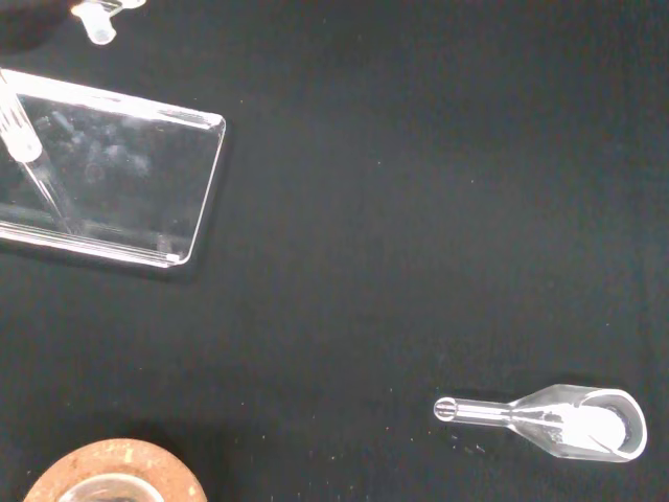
Which of pixel (547,110) and pixel (365,278) is the camera farther from?
Pixel (547,110) is more distant.

Please tell me the depth of pixel (360,417) as seen from the camera. Measure in m. Roughly is fine.
About 0.33 m from the camera.

Pixel (53,18) vs pixel (387,438), which is nearer the lens?
It's pixel (387,438).

Depth of pixel (204,257) from the viewer, in m? Roughly is fine.
0.35 m from the camera.

How far is pixel (604,198) from me, looking through this camera, in m? Roughly is fine.
0.40 m.

